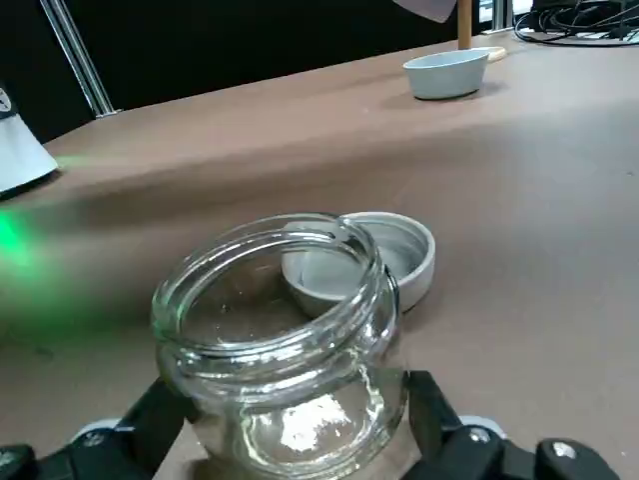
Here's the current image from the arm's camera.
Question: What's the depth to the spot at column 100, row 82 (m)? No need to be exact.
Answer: 1.10

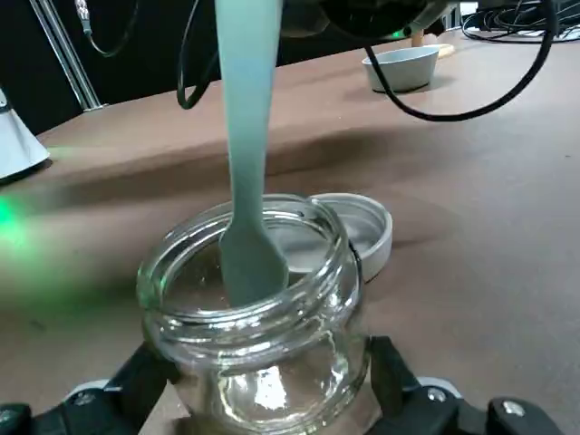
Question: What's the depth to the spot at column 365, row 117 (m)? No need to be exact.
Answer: 0.47

